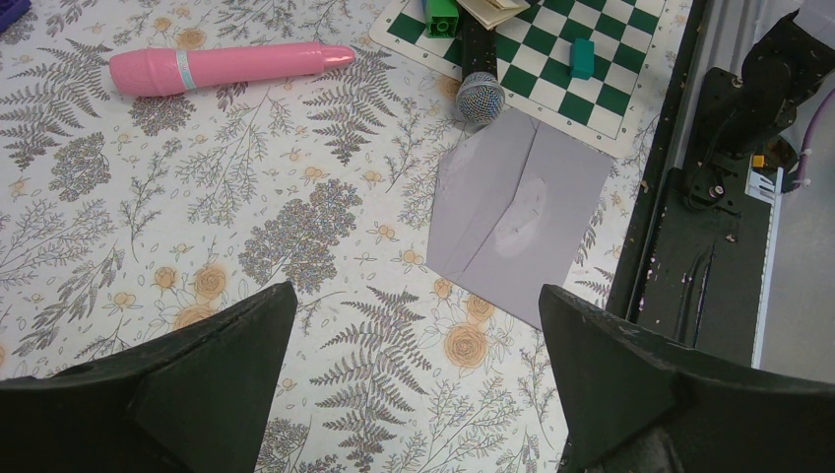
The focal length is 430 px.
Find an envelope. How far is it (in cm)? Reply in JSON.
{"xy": [523, 176], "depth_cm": 45.4}
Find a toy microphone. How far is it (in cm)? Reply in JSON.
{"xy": [152, 73], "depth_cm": 40.3}
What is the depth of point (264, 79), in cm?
44.8
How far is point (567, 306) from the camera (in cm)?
12.1
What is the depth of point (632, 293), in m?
0.429
